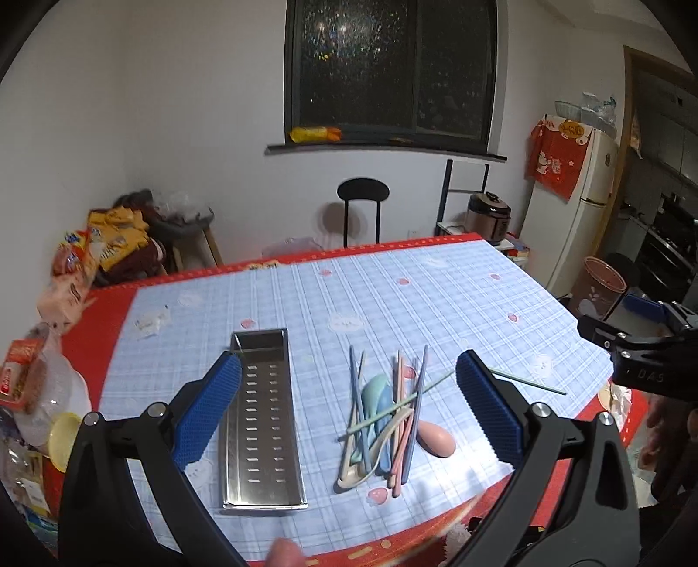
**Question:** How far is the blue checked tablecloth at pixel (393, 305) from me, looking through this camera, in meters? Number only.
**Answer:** 0.550

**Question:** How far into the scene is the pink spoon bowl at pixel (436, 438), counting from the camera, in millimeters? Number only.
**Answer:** 302

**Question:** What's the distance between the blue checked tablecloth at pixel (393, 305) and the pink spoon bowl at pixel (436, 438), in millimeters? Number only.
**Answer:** 297

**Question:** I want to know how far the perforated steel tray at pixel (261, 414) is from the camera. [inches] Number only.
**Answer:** 13.4

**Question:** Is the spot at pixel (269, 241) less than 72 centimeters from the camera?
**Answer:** no

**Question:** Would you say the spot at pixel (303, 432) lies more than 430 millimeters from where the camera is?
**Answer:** no

